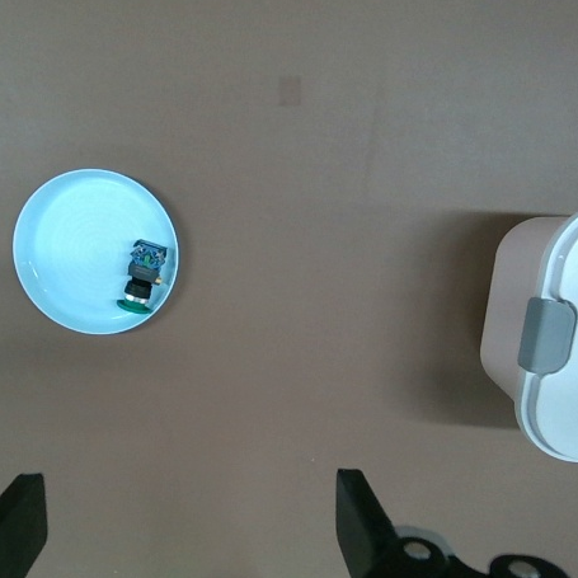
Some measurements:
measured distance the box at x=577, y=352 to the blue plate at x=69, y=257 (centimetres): 50.4
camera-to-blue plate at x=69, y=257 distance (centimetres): 55.9
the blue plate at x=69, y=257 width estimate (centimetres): 18.5
